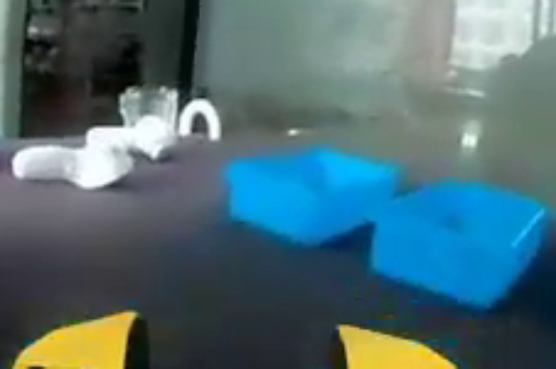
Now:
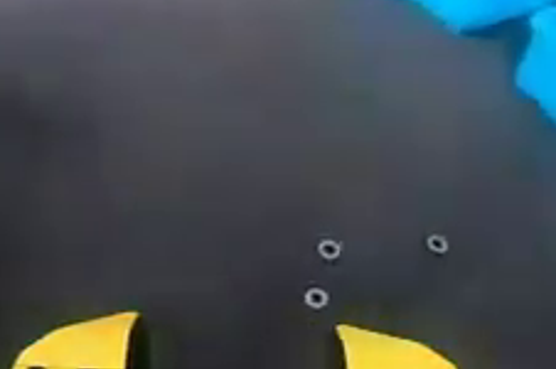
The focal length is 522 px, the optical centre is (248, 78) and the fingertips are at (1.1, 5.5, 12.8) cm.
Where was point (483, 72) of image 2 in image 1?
[342, 268]
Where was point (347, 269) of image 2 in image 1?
out of view
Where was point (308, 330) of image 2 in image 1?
out of view
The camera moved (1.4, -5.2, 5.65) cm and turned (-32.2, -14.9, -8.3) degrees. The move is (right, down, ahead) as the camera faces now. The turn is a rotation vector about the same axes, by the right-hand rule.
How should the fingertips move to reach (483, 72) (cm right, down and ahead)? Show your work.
Match in image 1: (342, 268)
Lens distortion: too large to triangulate
Depth by eye ≈ 33.0 cm
Right of the camera ≈ 15.9 cm
Down from the camera ≈ -0.4 cm
From the fingertips = (right, down, depth) - fingertips = (15.9, -0.4, 33.0) - (1.1, 5.5, 12.8) = (14.8, -5.9, 20.2) cm
Between the fingers? no
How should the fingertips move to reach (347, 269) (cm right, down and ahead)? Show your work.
Match in image 1: out of view, so can't triangulate
Depth by eye ≈ 20.1 cm
Right of the camera ≈ 4.0 cm
Down from the camera ≈ 7.8 cm
From the fingertips = (right, down, depth) - fingertips = (4.0, 7.8, 20.1) - (1.1, 5.5, 12.8) = (2.9, 2.3, 7.3) cm
Between the fingers? no
